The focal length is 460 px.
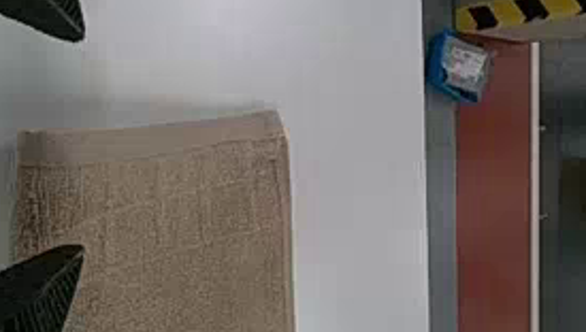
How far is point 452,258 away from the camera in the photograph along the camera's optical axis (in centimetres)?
216.4

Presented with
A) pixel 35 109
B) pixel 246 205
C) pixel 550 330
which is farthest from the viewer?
pixel 550 330

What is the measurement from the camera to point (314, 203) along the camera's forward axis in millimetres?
329

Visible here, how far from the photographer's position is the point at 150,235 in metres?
0.243

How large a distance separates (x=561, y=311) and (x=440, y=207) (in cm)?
184.0

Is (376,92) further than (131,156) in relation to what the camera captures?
Yes

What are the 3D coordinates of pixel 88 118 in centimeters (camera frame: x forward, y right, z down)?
(22.0, -10.1, -2.4)

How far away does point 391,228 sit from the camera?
0.389 m

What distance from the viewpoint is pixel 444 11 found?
1.964 m

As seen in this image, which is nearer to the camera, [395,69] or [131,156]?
[131,156]

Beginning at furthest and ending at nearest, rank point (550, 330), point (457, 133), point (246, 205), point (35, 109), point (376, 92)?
point (550, 330), point (457, 133), point (376, 92), point (246, 205), point (35, 109)

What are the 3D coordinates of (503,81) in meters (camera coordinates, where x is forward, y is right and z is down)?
(2.485, 1.107, -0.447)

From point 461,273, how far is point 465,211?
304mm

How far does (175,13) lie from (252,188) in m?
0.112

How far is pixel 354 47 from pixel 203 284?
0.201 metres

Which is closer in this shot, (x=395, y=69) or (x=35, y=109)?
(x=35, y=109)

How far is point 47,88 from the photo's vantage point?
20.6 cm

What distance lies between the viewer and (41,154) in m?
0.204

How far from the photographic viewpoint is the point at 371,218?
372mm

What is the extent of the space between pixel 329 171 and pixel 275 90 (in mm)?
75

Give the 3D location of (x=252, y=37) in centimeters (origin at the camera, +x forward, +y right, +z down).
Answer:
(28.2, -2.5, -8.0)

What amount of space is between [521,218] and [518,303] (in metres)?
0.500

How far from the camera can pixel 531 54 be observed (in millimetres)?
2713
